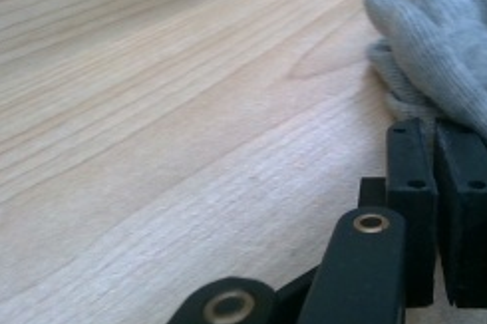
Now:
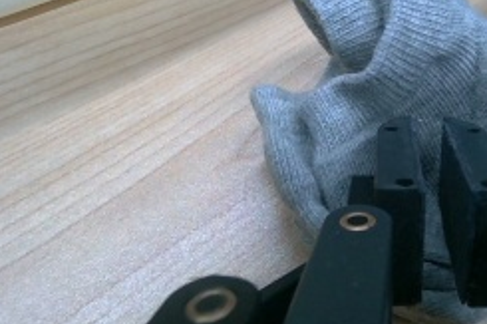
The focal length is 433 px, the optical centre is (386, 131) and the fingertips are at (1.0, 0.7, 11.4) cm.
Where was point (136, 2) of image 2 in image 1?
out of view
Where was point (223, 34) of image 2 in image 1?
out of view
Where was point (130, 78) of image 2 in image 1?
[189, 4]
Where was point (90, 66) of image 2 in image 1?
out of view
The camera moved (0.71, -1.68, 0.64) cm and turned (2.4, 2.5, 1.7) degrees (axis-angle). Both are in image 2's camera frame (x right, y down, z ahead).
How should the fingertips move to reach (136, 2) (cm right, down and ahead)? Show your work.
Same point in image 1: out of view, so can't triangulate
Depth by eye: about 14.7 cm
Right of the camera = (x - centre x) * depth / focal length = (136 - 386) * 14.7 / 433 = -8.5 cm
Down from the camera = (y - centre y) * depth / focal length = (2 - 131) * 14.7 / 433 = -4.4 cm
From the fingertips = (right, down, depth) - fingertips = (-8.5, -4.4, 14.7) - (1.0, 0.7, 11.4) = (-9.5, -5.1, 3.3) cm
Is that point where the fingertips would close? no
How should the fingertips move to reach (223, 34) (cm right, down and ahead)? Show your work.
Same point in image 1: out of view, so can't triangulate
Depth by eye: about 14.5 cm
Right of the camera = (x - centre x) * depth / focal length = (223 - 386) * 14.5 / 433 = -5.5 cm
Down from the camera = (y - centre y) * depth / focal length = (34 - 131) * 14.5 / 433 = -3.2 cm
From the fingertips = (right, down, depth) - fingertips = (-5.5, -3.2, 14.5) - (1.0, 0.7, 11.4) = (-6.5, -3.9, 3.1) cm
Is that point where the fingertips would close? no
